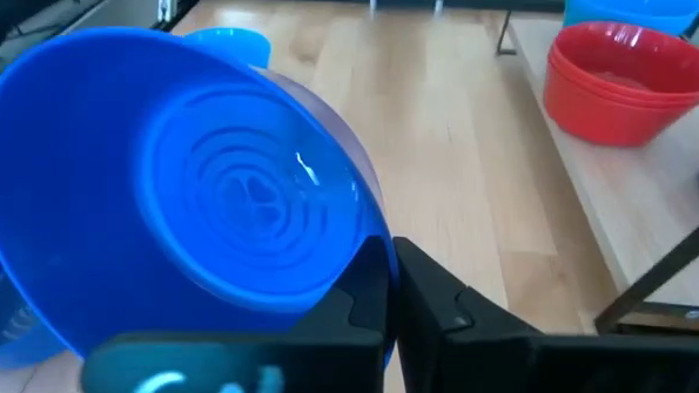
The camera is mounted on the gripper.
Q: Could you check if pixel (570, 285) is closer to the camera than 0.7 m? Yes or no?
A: Yes
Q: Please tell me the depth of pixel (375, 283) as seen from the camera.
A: Roughly 7.5 cm
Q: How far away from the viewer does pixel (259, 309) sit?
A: Roughly 14.9 cm
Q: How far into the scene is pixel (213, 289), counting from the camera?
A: Roughly 14.9 cm
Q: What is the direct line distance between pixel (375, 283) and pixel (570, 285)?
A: Roughly 28.0 cm
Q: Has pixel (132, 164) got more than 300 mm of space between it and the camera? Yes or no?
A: No
